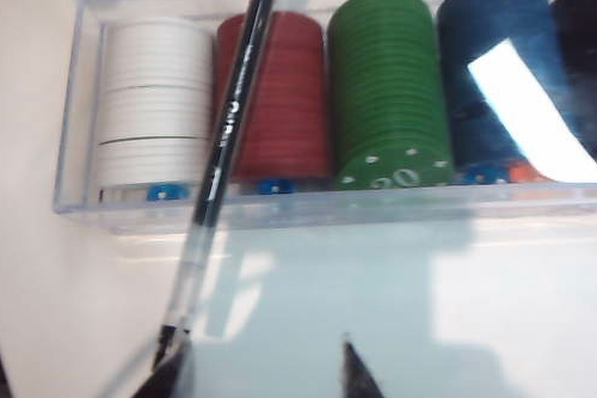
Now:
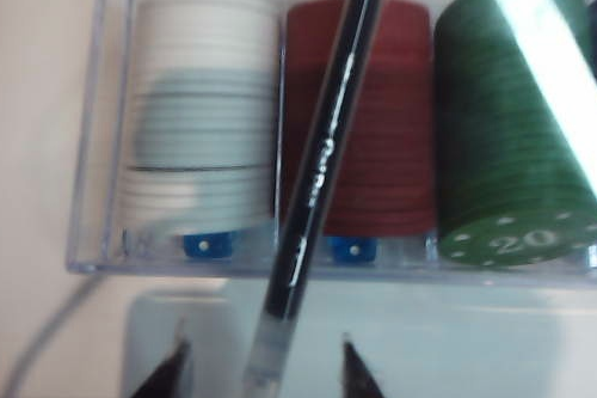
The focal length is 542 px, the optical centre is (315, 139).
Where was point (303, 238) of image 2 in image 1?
[217, 167]
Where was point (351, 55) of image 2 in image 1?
[249, 46]
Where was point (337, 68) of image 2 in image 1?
[240, 55]
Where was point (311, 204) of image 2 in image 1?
[222, 145]
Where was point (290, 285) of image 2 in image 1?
[208, 199]
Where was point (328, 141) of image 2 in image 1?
[234, 103]
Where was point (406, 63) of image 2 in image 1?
[297, 56]
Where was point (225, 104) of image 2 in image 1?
[168, 92]
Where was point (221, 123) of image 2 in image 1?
[165, 105]
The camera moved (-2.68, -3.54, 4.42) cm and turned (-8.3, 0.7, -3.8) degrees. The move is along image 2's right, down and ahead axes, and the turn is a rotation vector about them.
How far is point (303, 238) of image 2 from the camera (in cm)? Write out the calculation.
Match in image 1: (217, 167)
Lens distortion: small
With the camera's turn undone = (217, 167) rotated by (8.3, -0.7, 3.8) degrees = (211, 82)
Shift in y = 82 - 238 = -156 px
Pixels from centre = 82 - 139 = -57 px
Depth = (focal length × move down - pixels from centre × move ahead) / shift = (542 × (-3.54) - (-57) × 4.42) / (-156) = (-1918.68 - (-251.94)) / (-156) = -1666.74 / (-156) = 10.7 cm
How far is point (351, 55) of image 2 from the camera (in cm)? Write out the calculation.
Match in image 1: (249, 46)
Lens distortion: small
With the camera's turn undone = (249, 46) rotated by (8.3, -0.7, 3.8) degrees = (249, -42)
Shift in x = 249 - 351 = -102 px
Pixels from centre = 249 - 315 = -66 px
Depth = (focal length × move right - pixels from centre × move ahead) / shift = (542 × (-2.68) - (-66) × 4.42) / (-102) = (-1452.56 - (-291.72)) / (-102) = -1160.84 / (-102) = 11.4 cm
